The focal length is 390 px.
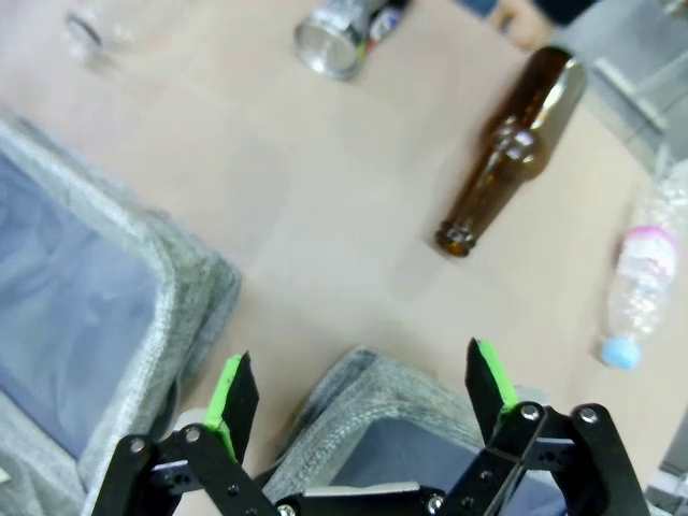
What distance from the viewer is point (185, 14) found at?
0.854ft

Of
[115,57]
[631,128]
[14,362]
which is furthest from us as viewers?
[631,128]

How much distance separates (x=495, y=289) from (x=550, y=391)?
97mm

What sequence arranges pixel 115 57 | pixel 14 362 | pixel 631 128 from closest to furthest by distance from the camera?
pixel 14 362
pixel 115 57
pixel 631 128

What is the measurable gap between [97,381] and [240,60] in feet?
0.841

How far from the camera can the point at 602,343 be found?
275 mm

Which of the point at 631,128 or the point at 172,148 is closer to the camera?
the point at 172,148

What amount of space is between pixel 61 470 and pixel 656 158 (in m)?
2.047

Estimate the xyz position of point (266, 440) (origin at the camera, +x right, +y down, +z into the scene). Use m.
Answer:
(-0.052, 0.116, 0.242)

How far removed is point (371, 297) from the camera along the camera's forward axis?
0.258 meters

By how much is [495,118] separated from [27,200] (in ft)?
1.161

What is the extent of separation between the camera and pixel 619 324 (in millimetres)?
259

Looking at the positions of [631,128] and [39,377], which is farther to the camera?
[631,128]

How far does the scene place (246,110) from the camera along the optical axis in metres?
0.259

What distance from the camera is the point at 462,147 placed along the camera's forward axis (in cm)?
27.4

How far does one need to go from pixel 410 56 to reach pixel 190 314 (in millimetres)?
247

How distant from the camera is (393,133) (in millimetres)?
269

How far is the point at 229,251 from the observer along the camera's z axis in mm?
250

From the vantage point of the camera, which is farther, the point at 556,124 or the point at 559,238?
the point at 559,238

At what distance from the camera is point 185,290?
0.515ft

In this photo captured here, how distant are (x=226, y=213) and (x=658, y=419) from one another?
1.423ft

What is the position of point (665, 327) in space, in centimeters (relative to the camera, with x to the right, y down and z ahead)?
(31.2, 6.0, 28.6)

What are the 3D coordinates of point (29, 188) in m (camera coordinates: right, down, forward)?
(-0.244, -0.060, 0.230)
